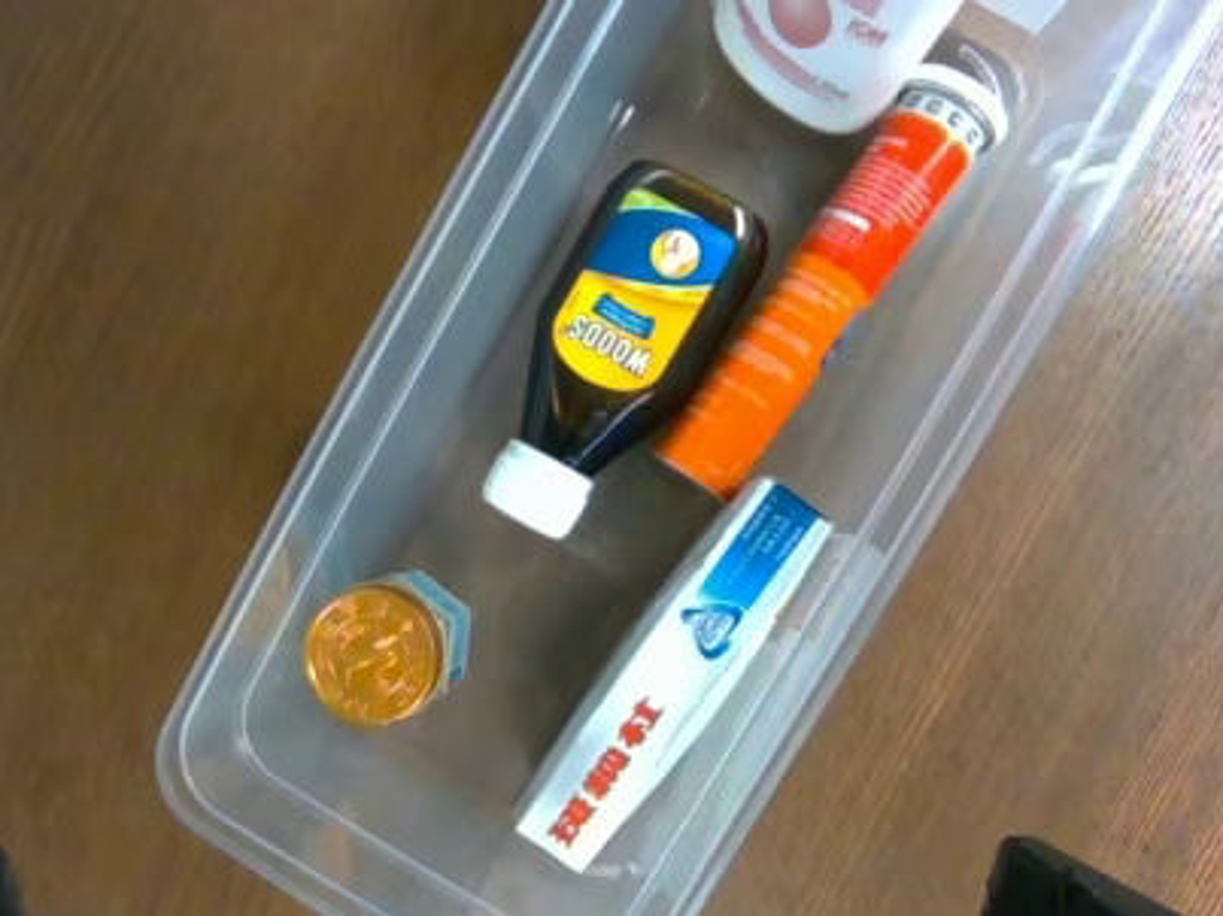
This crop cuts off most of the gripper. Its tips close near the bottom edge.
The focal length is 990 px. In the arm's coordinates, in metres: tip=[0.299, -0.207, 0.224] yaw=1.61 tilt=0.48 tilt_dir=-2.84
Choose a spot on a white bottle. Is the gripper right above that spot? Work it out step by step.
White bottle: pixel (823, 56)
Going straight down, the gripper lands at: (598, 665)
Error right in the picture ≈ 0.062 m
Error up in the picture ≈ 0.174 m
Picture right, in the arm's axes = (cos(yaw), sin(yaw)) = (cos(1.61), sin(1.61)) = (-0.039, 0.999)
Picture up, in the arm's axes = (-sin(yaw), cos(yaw)) = (-0.999, -0.039)
Move = error right · picture right + error up · picture up = 0.062 · (-0.039, 0.999) + 0.174 · (-0.999, -0.039) = (-0.176, 0.055) m
Target = tip + move = (0.299, -0.207) + (-0.176, 0.055) = (0.123, -0.152) m
Distance to move = √((-0.176)² + 0.055²) = 0.184 m
Lined up (within 0.02 m)? 0.184 ≥ 0.02, so no
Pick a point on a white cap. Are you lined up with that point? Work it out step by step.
White cap: pixel (532, 486)
Going straight down, the gripper lands at: (598, 665)
Error right in the picture ≈ -0.021 m
Error up in the picture ≈ 0.052 m
Picture right, in the arm's axes = (cos(yaw), sin(yaw)) = (cos(1.61), sin(1.61)) = (-0.039, 0.999)
Picture up, in the arm's axes = (-sin(yaw), cos(yaw)) = (-0.999, -0.039)
Move = error right · picture right + error up · picture up = -0.021 · (-0.039, 0.999) + 0.052 · (-0.999, -0.039) = (-0.051, -0.023) m
Target = tip + move = (0.299, -0.207) + (-0.051, -0.023) = (0.248, -0.230) m
Distance to move = √((-0.051)² + (-0.023)²) = 0.056 m
Lined up (within 0.02 m)? 0.056 ≥ 0.02, so no
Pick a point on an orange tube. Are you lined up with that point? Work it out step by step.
Orange tube: pixel (945, 122)
Going straight down, the gripper lands at: (598, 665)
Error right in the picture ≈ 0.097 m
Error up in the picture ≈ 0.157 m
Picture right, in the arm's axes = (cos(yaw), sin(yaw)) = (cos(1.61), sin(1.61)) = (-0.039, 0.999)
Picture up, in the arm's axes = (-sin(yaw), cos(yaw)) = (-0.999, -0.039)
Move = error right · picture right + error up · picture up = 0.097 · (-0.039, 0.999) + 0.157 · (-0.999, -0.039) = (-0.161, 0.091) m
Target = tip + move = (0.299, -0.207) + (-0.161, 0.091) = (0.138, -0.116) m
Distance to move = √((-0.161)² + 0.091²) = 0.185 m
Lined up (within 0.02 m)? 0.185 ≥ 0.02, so no
